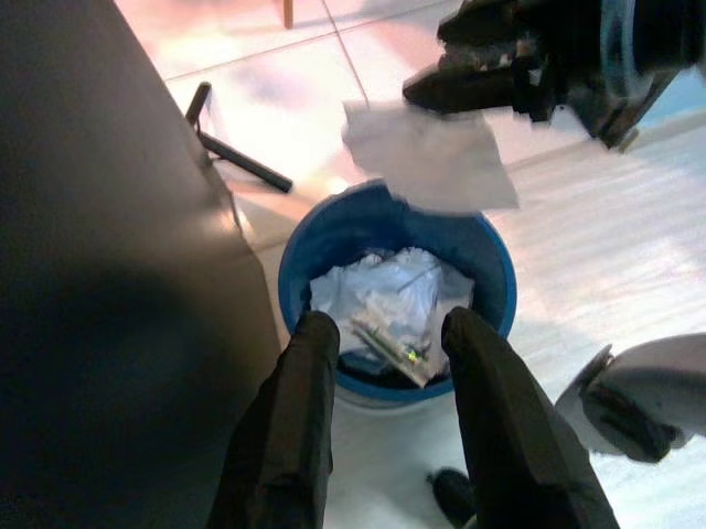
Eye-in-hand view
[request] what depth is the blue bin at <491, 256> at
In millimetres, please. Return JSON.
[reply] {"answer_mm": 582}
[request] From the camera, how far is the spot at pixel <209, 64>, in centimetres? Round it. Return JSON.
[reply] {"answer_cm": 104}
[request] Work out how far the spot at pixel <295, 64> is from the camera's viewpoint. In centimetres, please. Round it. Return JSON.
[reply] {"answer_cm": 103}
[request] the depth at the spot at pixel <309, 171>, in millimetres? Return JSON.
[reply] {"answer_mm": 914}
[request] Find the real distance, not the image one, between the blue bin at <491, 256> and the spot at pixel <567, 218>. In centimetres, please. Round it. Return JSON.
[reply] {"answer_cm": 35}
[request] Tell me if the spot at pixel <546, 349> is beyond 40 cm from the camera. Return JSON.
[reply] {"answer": true}
